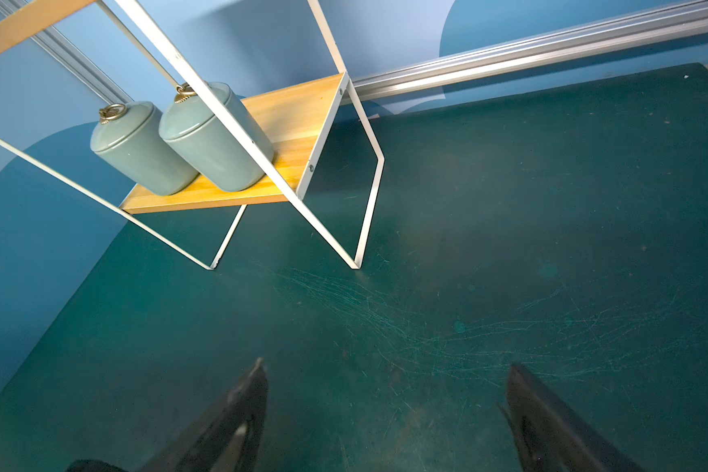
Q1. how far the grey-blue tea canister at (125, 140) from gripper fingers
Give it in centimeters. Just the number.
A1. 36

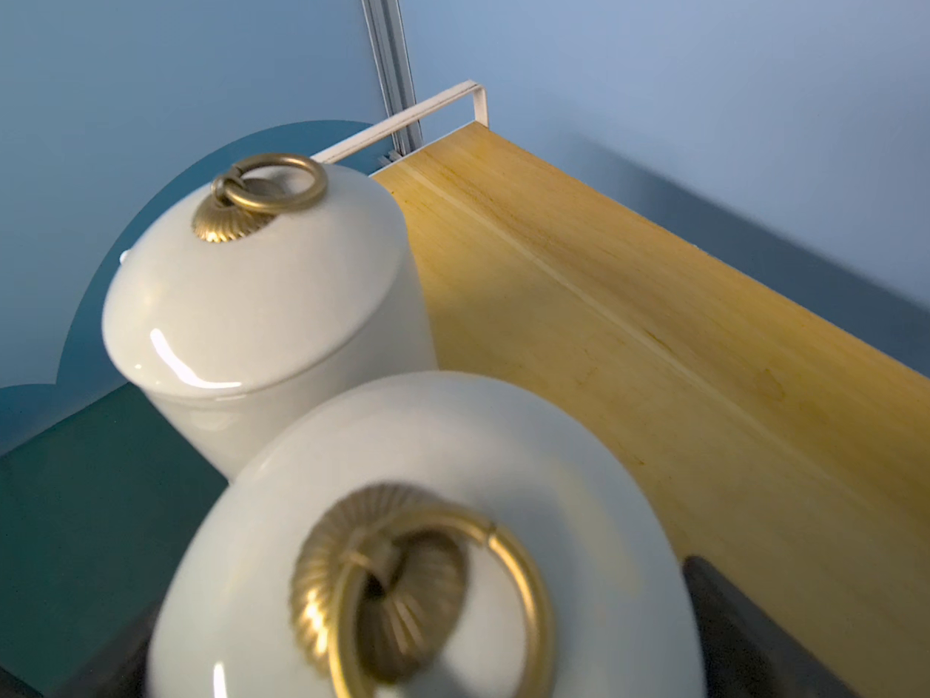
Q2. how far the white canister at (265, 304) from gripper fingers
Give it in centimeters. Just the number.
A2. 6

